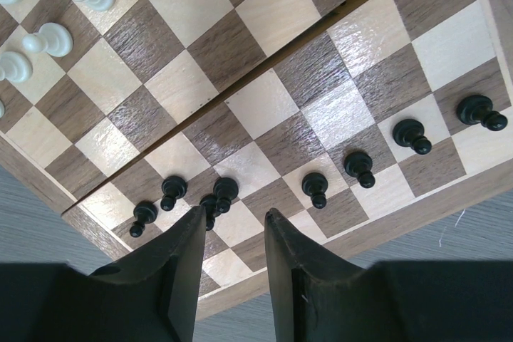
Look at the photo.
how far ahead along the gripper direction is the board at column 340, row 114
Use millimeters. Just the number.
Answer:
50
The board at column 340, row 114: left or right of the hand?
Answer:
right
